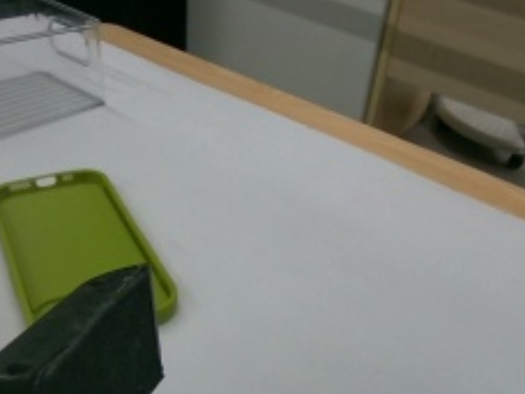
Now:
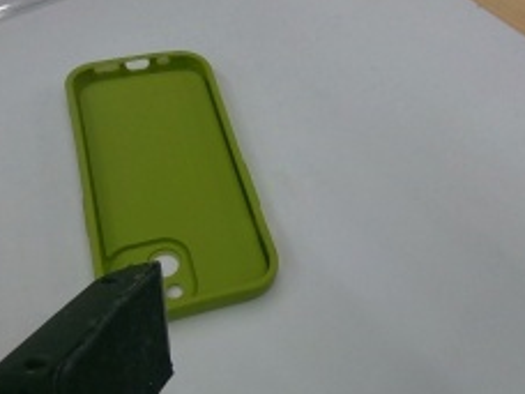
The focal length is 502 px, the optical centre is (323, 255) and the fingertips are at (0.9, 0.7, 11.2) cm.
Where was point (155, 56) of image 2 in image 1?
[61, 174]
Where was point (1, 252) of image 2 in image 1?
out of view
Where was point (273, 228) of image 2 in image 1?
[172, 275]
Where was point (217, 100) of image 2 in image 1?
[116, 199]
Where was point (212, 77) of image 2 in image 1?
[110, 185]
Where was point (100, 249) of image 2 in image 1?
[28, 304]
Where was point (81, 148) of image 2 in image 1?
[4, 237]
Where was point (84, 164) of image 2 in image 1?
[7, 247]
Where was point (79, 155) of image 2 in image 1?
[3, 242]
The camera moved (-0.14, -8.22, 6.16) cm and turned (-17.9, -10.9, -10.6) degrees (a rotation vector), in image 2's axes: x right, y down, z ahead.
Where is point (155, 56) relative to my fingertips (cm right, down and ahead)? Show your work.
In image 1: (61, 174)
Lens distortion: small
With the camera's turn undone = (61, 174) rotated by (17.9, 10.9, 10.6) degrees = (184, -30)
Parallax in y = -30 − 56 = -86 px
Pixels from centre = -30 − 255 = -285 px
Depth = (focal length × move down − pixels from centre × move ahead) ÷ parallax = (502 × (-8.22) − (-285) × 6.16) ÷ (-86) = (-4126.44 − (-1755.6)) ÷ (-86) = -2370.84 ÷ (-86) = 27.6 cm
Right of the camera = (x − centre x) × depth ÷ focal length = (155 − 323) × 27.6 ÷ 502 = -9.2 cm
Down from the camera = (y − centre y) × depth ÷ focal length = (56 − 255) × 27.6 ÷ 502 = -10.9 cm
Offset = (right, down, depth) − fingertips = (-9.2, -10.9, 27.6) − (0.9, 0.7, 11.2) = (-10.1, -11.6, 16.4) cm
Would closing now pinch that exact spot? no
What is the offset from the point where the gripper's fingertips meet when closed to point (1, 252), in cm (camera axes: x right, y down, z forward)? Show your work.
In image 1: out of view, so can't triangulate
Depth by eye ≈ 21.8 cm
Right of the camera = (x − centre x) × depth ÷ focal length = (1 − 323) × 21.8 ÷ 502 = -14.0 cm
Down from the camera = (y − centre y) × depth ÷ focal length = (252 − 255) × 21.8 ÷ 502 = -0.1 cm
Offset = (right, down, depth) − fingertips = (-14.0, -0.1, 21.8) − (0.9, 0.7, 11.2) = (-14.9, -0.8, 10.6) cm
Would closing now pinch that exact spot? no
